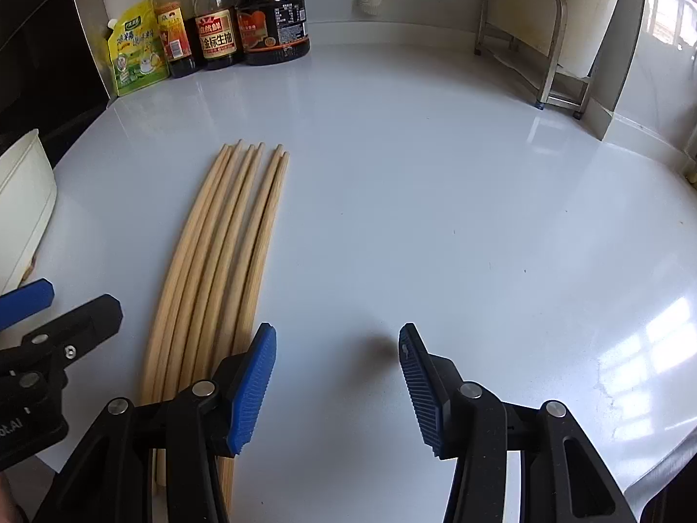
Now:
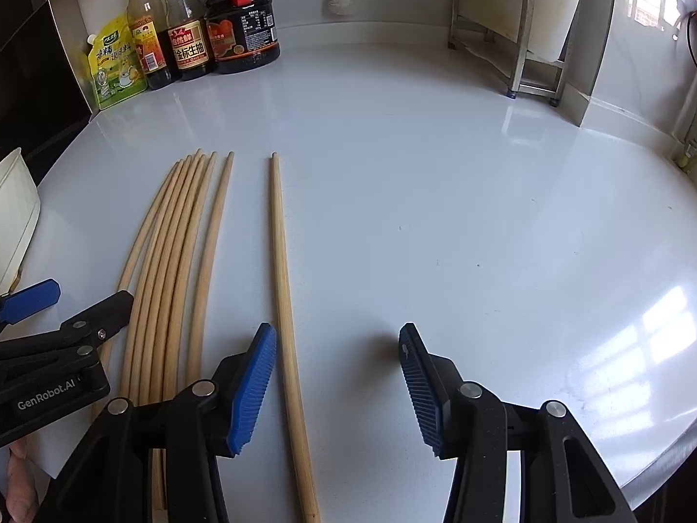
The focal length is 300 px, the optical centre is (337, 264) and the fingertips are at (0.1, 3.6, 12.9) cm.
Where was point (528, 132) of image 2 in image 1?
[551, 143]
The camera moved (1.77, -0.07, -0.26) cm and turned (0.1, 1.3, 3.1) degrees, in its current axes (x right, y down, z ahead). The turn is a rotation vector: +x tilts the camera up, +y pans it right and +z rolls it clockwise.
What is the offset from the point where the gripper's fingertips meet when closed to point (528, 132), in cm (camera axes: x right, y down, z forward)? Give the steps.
Same point in image 1: (551, 143)
Lens distortion: too large to triangulate
Depth ≈ 22.4 cm
Right of the camera ≈ 18.4 cm
Down from the camera ≈ -12.6 cm
From the fingertips = (right, down, depth) − fingertips = (18.4, -12.6, 22.4) − (0.1, 3.6, 12.9) = (18.3, -16.2, 9.5) cm
If I closed now, would that point be between the fingertips? no
